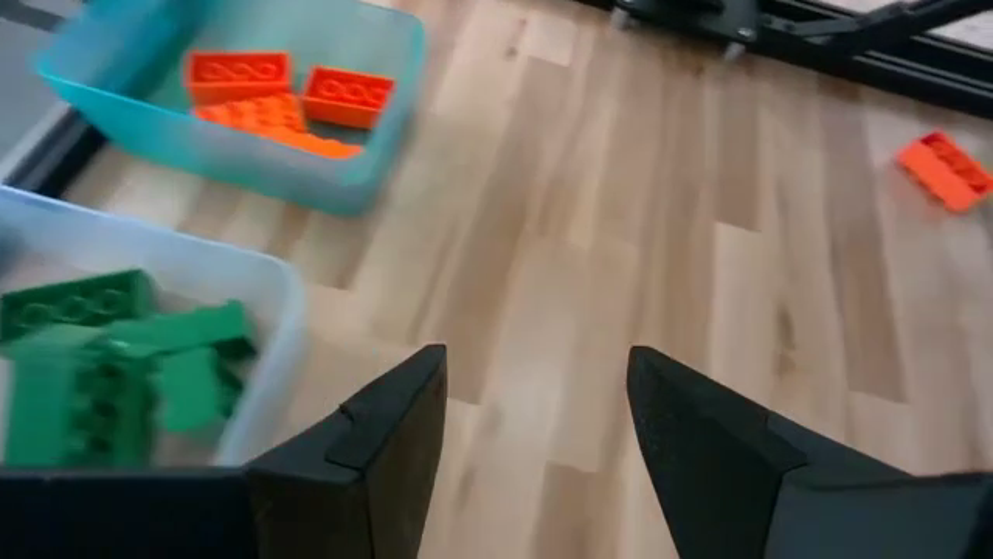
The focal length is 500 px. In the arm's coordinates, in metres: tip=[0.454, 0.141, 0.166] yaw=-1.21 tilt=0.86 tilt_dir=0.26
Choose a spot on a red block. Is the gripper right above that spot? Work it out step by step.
Red block: at (947, 168)
Where the gripper would land: (483, 482)
Error right in the picture: about 0.352 m
Error up in the picture: about 0.225 m
Picture right, in the arm's axes = (cos(yaw), sin(yaw)) = (cos(-1.21), sin(-1.21)) = (0.353, -0.936)
Picture up, in the arm's axes = (-sin(yaw), cos(yaw)) = (0.936, 0.353)
Move = error right * picture right + error up * picture up = 0.352 * (0.353, -0.936) + 0.225 * (0.936, 0.353) = (0.335, -0.250) m
New position = tip + move = (0.454, 0.141) + (0.335, -0.250) = (0.789, -0.109) m
Distance to move = sqrt(0.335^2 + (-0.250)^2) = 0.418 m
Lined up (within 0.02 m)? 0.418 >= 0.02, so no
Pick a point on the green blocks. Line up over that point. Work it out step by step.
Green blocks: at (109, 365)
Where the gripper would land: (483, 482)
Error right in the picture: about -0.161 m
Error up in the picture: about 0.034 m
Picture right, in the arm's axes = (cos(yaw), sin(yaw)) = (cos(-1.21), sin(-1.21)) = (0.353, -0.936)
Picture up, in the arm's axes = (-sin(yaw), cos(yaw)) = (0.936, 0.353)
Move = error right * picture right + error up * picture up = -0.161 * (0.353, -0.936) + 0.034 * (0.936, 0.353) = (-0.025, 0.163) m
New position = tip + move = (0.454, 0.141) + (-0.025, 0.163) = (0.429, 0.304) m
Distance to move = sqrt((-0.025)^2 + 0.163^2) = 0.165 m
Already lined up (within 0.02 m)? 0.165 >= 0.02, so no
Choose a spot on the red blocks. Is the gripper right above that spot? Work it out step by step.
Red blocks: at (281, 93)
Where the gripper would land: (483, 482)
Error right in the picture: about -0.140 m
Error up in the picture: about 0.235 m
Picture right, in the arm's axes = (cos(yaw), sin(yaw)) = (cos(-1.21), sin(-1.21)) = (0.353, -0.936)
Picture up, in the arm's axes = (-sin(yaw), cos(yaw)) = (0.936, 0.353)
Move = error right * picture right + error up * picture up = -0.140 * (0.353, -0.936) + 0.235 * (0.936, 0.353) = (0.171, 0.214) m
New position = tip + move = (0.454, 0.141) + (0.171, 0.214) = (0.625, 0.355) m
Distance to move = sqrt(0.171^2 + 0.214^2) = 0.274 m
Lined up (within 0.02 m)? 0.274 >= 0.02, so no
